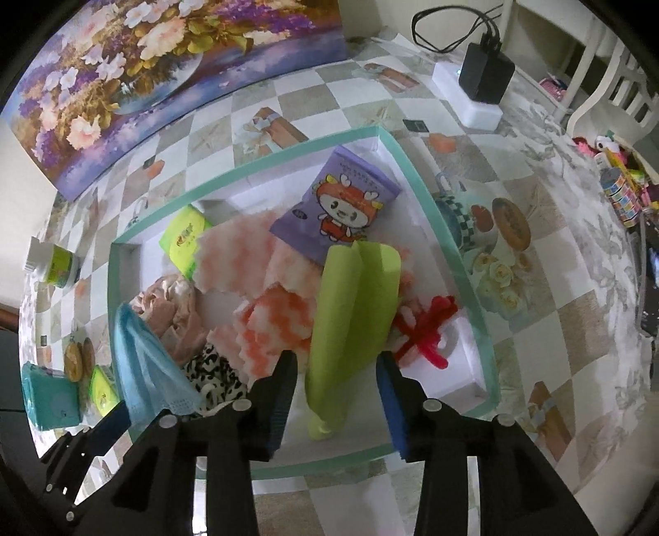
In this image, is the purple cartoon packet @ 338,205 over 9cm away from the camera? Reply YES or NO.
YES
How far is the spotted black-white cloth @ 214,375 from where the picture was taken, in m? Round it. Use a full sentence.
From the lens, the spotted black-white cloth @ 214,375 is about 0.15m away.
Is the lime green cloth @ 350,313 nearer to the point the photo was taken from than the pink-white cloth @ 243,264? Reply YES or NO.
YES
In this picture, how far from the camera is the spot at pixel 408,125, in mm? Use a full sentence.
The spot at pixel 408,125 lies at roughly 211mm from the camera.
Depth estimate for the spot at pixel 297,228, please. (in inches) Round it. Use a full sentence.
The range from the camera to the spot at pixel 297,228 is 6in.
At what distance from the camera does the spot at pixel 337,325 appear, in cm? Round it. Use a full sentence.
The spot at pixel 337,325 has a depth from the camera of 12cm.
